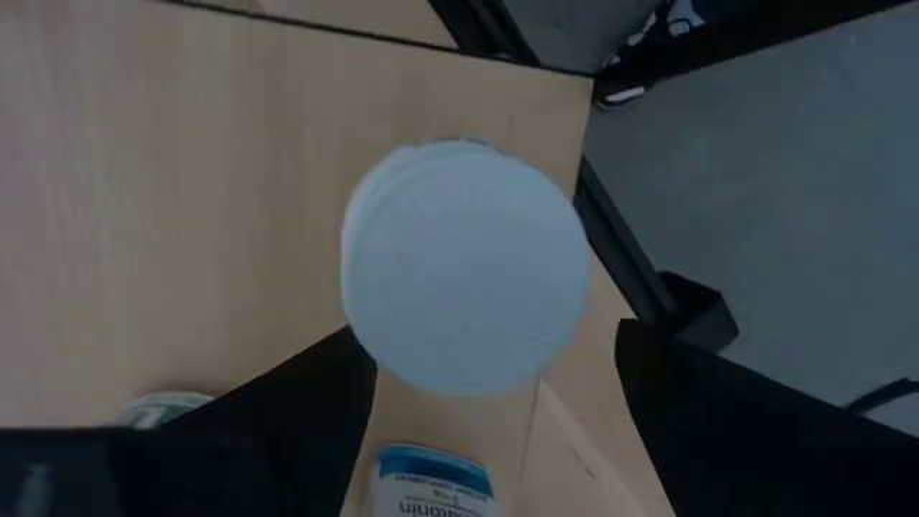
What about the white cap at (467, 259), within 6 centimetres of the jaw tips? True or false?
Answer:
True.
